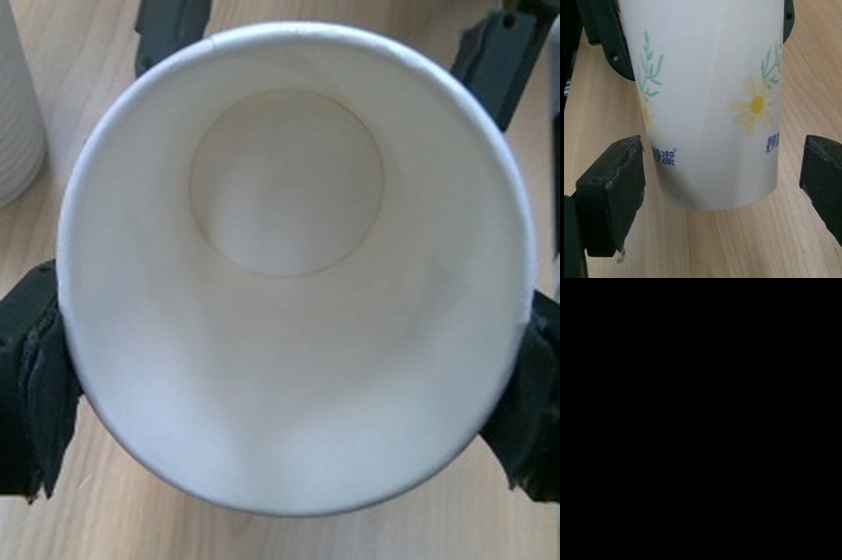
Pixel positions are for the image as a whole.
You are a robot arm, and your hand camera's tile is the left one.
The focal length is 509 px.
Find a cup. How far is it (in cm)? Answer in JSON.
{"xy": [287, 290], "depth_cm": 12.7}
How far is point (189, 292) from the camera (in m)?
0.110
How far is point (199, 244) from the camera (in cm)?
12.4
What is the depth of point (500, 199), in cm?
7.3
